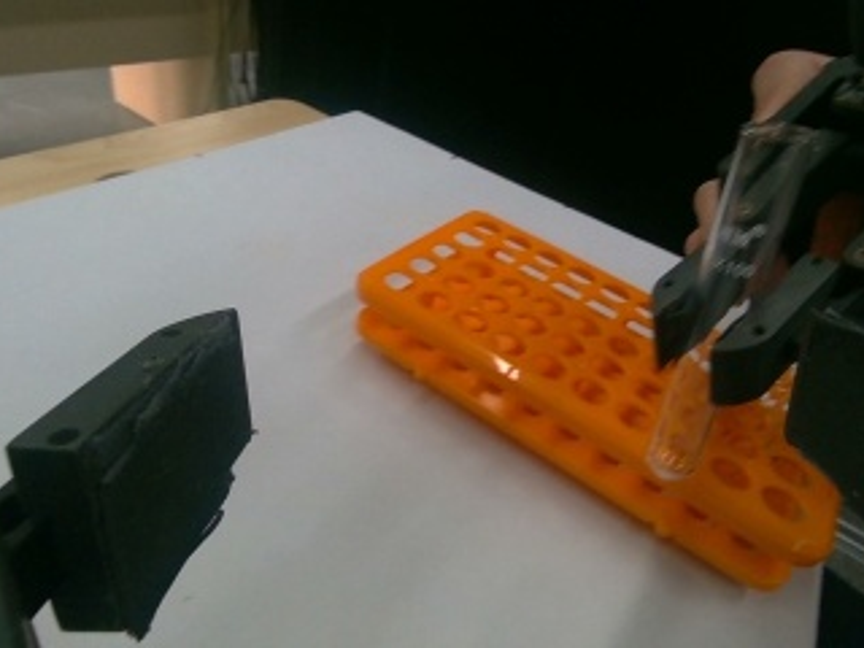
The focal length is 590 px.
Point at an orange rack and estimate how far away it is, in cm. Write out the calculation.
Pixel: (508, 325)
Opposite edges: (387, 256), (836, 521)
Apparent span = √((836 - 387)² + (521 - 256)²) = 521 px
Real span ≈ 24.1 cm
Distance from the camera = focal length · real span / apparent span = 590 · 24.1 / 521 = 27.3 cm
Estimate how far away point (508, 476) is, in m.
0.284
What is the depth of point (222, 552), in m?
0.228
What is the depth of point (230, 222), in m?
0.406
